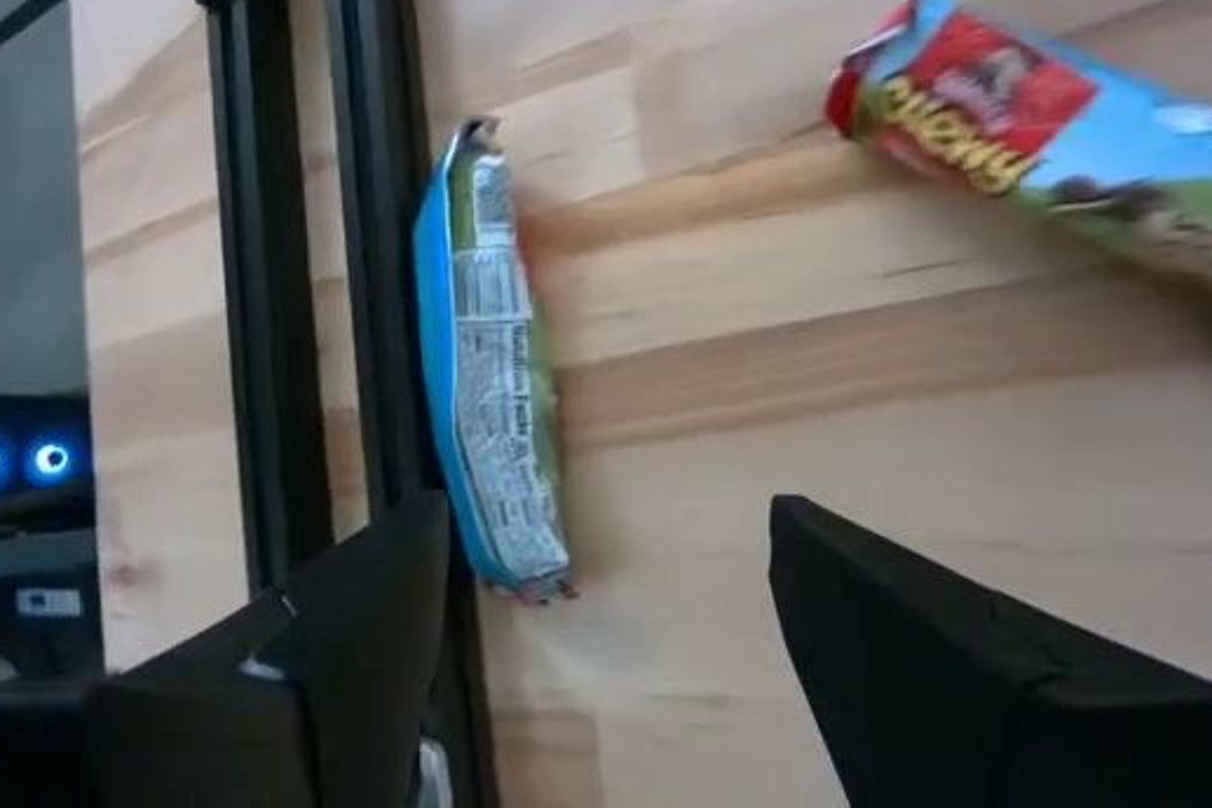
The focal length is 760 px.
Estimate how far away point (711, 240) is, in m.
0.191
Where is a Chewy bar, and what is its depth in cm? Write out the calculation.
Pixel: (488, 361)
Edges: (459, 130), (513, 592)
Size in the image = sqrt((513 - 459)**2 + (592 - 130)**2) = 465 px
Real size ~ 12.2 cm
Distance from the camera = focal length * real size / size in the image = 760 * 12.2 / 465 = 19.9 cm
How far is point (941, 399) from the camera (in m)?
0.165
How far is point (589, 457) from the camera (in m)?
0.206
